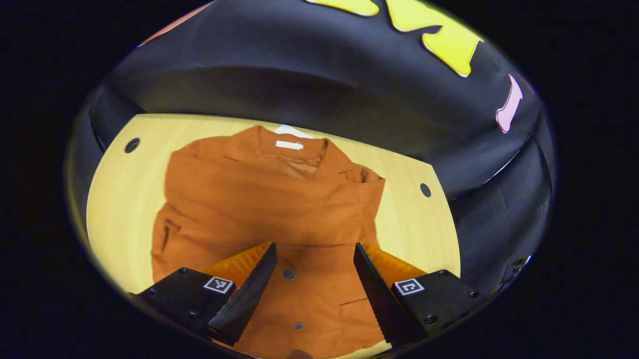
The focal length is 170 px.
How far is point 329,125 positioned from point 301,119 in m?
0.065

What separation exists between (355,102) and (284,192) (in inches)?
9.20

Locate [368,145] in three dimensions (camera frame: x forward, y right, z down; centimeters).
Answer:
(41.4, 13.1, -10.4)

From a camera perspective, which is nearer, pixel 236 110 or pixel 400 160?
pixel 236 110

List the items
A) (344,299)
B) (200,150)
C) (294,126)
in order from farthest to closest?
(294,126)
(200,150)
(344,299)

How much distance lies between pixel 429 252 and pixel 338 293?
25.7cm

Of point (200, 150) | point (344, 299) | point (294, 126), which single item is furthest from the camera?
point (294, 126)

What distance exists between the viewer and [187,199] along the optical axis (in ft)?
0.609

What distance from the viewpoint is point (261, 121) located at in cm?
33.9

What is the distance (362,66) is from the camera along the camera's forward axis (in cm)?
20.2

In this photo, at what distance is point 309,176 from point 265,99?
195 mm

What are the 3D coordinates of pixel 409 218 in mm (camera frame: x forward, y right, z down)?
(323, 205, 101)

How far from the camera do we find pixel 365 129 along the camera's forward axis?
0.363 metres

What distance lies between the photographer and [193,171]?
213 millimetres

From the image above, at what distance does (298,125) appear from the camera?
353 mm

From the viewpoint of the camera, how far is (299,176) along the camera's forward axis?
0.957 feet

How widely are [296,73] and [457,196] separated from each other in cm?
78.1

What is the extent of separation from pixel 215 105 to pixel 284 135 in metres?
0.182

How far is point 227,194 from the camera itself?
0.214 meters

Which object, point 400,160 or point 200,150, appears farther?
point 400,160

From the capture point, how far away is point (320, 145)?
1.118 ft

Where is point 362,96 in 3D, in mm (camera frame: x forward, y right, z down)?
(266, 81, -180)
